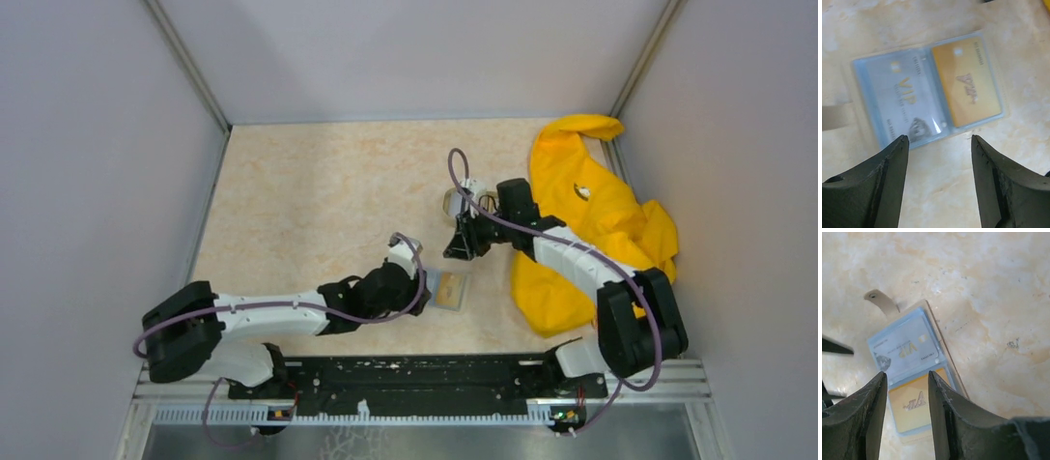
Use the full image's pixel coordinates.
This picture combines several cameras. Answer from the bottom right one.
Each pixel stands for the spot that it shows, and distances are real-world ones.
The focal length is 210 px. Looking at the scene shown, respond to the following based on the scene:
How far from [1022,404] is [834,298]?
30.9 cm

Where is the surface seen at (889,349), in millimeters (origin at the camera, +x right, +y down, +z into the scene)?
(-61, 5, 265)

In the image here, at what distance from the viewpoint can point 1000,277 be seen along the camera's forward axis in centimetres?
22.4

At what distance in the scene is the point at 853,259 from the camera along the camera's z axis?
0.31m

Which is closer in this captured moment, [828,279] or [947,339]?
[947,339]

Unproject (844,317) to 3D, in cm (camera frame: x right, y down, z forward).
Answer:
(-14.8, -4.6, 31.6)

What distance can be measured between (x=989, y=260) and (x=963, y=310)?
5.8cm

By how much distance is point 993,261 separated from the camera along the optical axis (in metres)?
0.23

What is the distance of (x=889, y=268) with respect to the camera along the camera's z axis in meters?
0.28

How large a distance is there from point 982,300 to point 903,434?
19.1 cm

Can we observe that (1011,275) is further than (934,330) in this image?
No

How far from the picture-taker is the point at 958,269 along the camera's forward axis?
9.56 inches

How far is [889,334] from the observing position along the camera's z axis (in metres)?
0.27

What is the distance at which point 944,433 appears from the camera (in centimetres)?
7.7

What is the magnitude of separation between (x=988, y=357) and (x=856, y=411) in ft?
0.57

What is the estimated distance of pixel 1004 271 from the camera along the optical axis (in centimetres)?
22.3

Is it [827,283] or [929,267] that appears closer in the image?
[929,267]
